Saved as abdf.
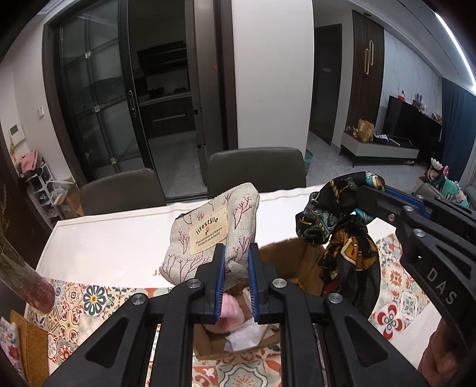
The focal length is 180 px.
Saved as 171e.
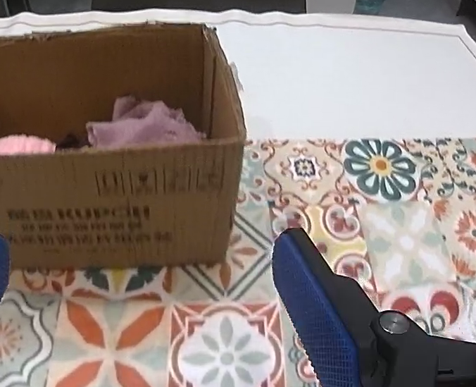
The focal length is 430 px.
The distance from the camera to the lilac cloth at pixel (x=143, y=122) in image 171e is 34.0 cm.
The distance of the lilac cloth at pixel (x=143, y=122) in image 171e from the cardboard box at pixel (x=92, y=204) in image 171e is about 8.8 cm.
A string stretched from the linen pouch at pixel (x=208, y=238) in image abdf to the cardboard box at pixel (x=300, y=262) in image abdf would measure 27.9 cm.
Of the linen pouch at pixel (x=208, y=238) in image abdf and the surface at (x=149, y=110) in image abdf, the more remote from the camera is the surface at (x=149, y=110) in image abdf.
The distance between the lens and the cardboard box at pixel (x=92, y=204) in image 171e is 28.6 cm.
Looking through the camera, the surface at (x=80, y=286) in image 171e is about 35.4 cm away.
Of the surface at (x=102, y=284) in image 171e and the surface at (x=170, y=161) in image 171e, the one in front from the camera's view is the surface at (x=170, y=161) in image 171e.
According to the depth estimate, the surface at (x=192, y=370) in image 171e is 32.1 cm from the camera.
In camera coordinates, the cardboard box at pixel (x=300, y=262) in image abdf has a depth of 35.4 cm.
